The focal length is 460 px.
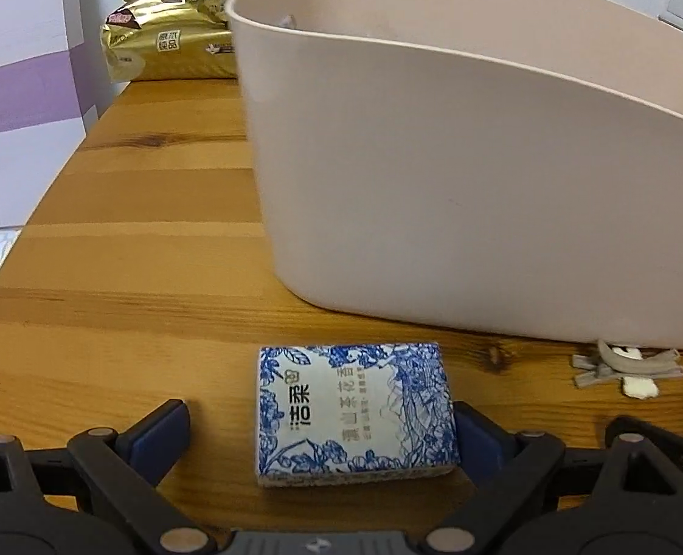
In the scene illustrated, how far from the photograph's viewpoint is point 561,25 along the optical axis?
240 millimetres

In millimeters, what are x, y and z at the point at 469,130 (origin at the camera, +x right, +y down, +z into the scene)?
(31, -36, 104)

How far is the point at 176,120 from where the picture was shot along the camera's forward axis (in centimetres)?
29.7

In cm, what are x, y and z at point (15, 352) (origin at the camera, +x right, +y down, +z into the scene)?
(-14.7, 3.2, 16.5)

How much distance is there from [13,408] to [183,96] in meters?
0.27

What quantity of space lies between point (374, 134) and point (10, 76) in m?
0.57

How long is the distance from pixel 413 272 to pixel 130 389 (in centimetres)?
11.6

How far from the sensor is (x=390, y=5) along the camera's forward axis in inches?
9.66

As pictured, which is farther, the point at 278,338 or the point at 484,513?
the point at 278,338

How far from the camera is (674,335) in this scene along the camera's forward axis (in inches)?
6.37

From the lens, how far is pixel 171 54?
32.4 centimetres

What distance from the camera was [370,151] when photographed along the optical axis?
0.12 metres

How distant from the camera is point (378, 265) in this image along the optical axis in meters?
0.15

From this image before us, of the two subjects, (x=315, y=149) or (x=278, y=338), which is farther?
(x=278, y=338)

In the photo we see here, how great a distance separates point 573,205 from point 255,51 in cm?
9.5

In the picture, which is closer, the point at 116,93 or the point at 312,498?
the point at 312,498

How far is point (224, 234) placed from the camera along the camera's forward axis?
21.8 centimetres

